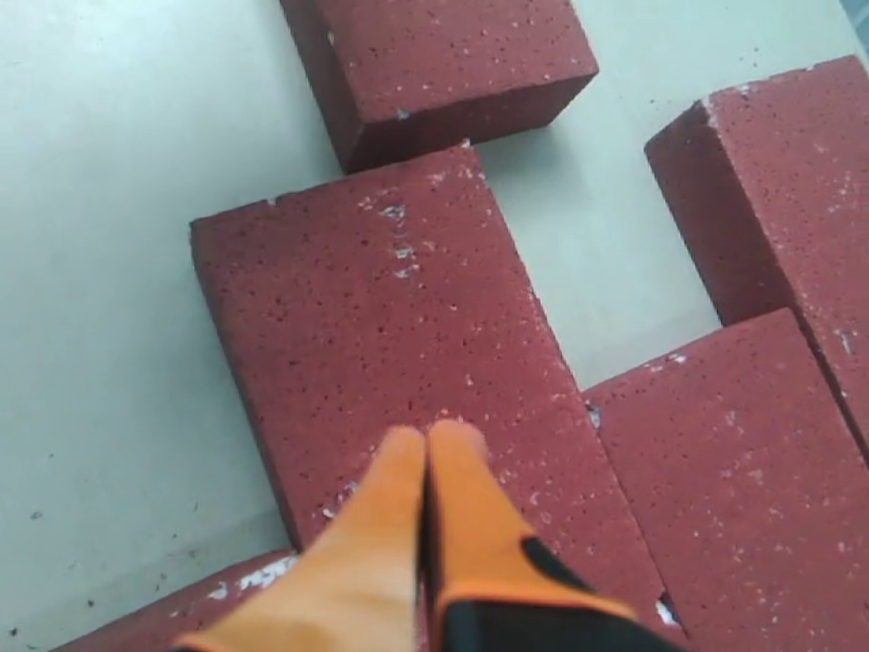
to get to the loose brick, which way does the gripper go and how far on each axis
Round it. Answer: right: 0 in; up: 3 in; forward: 8 in
